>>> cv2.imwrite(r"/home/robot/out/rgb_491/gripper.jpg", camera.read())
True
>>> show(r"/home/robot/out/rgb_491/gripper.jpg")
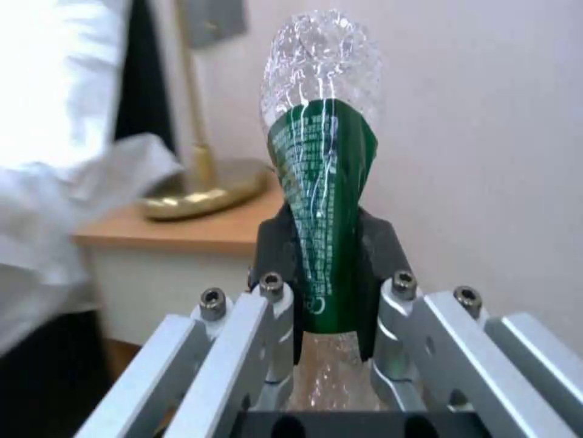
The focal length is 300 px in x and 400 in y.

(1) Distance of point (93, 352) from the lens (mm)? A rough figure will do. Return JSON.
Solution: {"value_mm": 612}
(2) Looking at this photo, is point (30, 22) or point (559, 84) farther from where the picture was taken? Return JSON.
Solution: {"value": "point (30, 22)"}
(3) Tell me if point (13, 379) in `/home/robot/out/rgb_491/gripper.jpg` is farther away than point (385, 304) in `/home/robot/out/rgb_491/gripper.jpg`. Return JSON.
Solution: {"value": true}
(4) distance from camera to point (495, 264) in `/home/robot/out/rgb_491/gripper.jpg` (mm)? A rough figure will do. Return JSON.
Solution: {"value_mm": 631}
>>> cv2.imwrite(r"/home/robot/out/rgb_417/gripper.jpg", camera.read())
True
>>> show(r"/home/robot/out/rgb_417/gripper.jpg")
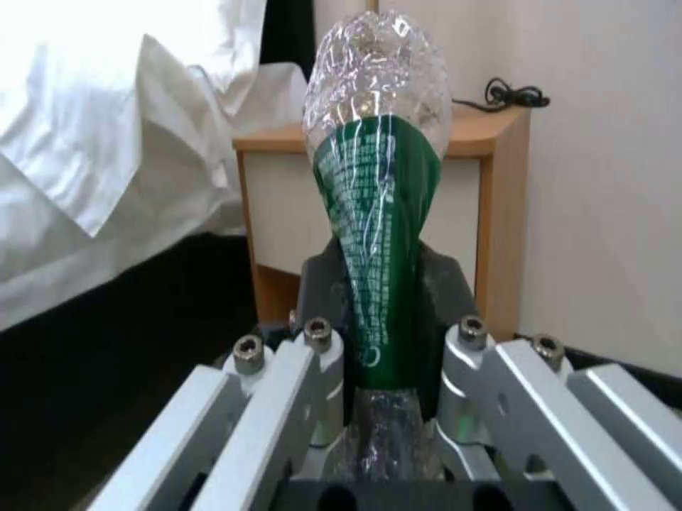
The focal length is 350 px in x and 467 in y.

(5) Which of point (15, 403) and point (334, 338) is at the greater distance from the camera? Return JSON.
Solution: {"value": "point (15, 403)"}
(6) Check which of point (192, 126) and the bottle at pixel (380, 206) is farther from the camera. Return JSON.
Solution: {"value": "point (192, 126)"}
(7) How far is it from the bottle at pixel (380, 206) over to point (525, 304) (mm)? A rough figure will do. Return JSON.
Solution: {"value_mm": 770}
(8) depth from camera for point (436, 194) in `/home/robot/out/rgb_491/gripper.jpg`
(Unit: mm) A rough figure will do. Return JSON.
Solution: {"value_mm": 643}
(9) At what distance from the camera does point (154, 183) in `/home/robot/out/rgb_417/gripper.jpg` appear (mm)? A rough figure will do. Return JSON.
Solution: {"value_mm": 420}
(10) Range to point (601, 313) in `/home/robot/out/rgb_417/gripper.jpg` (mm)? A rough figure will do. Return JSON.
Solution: {"value_mm": 686}
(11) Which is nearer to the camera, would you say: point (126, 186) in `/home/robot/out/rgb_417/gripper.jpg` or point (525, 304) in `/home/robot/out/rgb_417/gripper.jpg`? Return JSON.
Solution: {"value": "point (126, 186) in `/home/robot/out/rgb_417/gripper.jpg`"}
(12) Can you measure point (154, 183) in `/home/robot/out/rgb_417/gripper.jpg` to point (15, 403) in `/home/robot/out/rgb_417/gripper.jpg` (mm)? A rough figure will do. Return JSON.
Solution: {"value_mm": 309}
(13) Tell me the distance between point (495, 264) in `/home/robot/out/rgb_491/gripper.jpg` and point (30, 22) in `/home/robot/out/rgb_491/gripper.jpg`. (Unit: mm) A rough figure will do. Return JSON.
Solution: {"value_mm": 1051}
